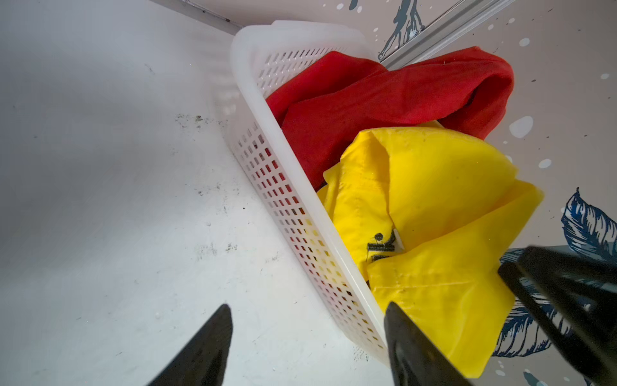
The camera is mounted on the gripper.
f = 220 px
Say which is nearer to the lens: the point at column 516, row 105 or the point at column 554, row 334.
That would be the point at column 554, row 334.

Of the two, the point at column 448, row 293 and the point at column 219, row 359, which one is farther back?
The point at column 448, row 293, I'd say.

The point at column 535, row 172 is how far from the camera (centimeters)?
Estimated at 38.0cm.

